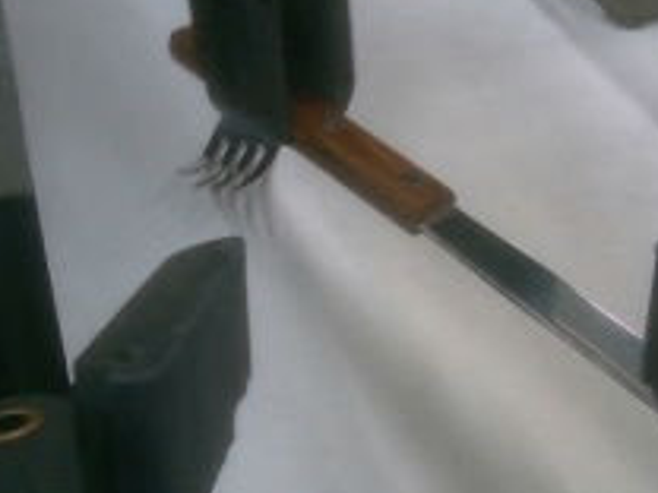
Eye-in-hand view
1. Which object, the surface at column 143, row 444 or the surface at column 485, row 459, has more distance to the camera?
A. the surface at column 485, row 459
B. the surface at column 143, row 444
A.
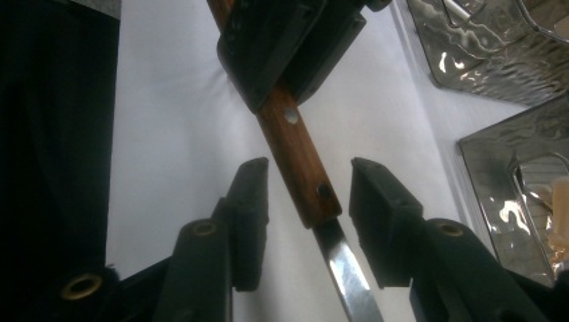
2. Which object, the surface at column 324, row 112 or the surface at column 165, row 78, has more distance to the camera?
A. the surface at column 165, row 78
B. the surface at column 324, row 112
B.
